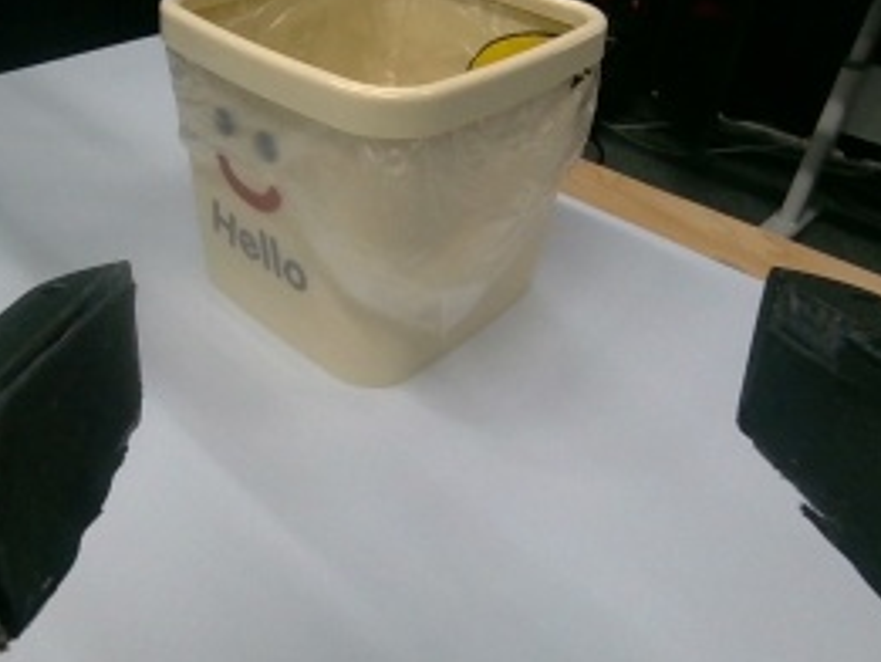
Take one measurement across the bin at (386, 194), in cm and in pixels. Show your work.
Physical size ≈ 18.8 cm
Edge pixels: (197, 196), (590, 128)
Size in pixels = √((590 - 197)² + (196 - 128)²) = 399 px
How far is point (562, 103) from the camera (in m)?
0.315
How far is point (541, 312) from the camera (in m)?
0.396
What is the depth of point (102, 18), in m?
0.776
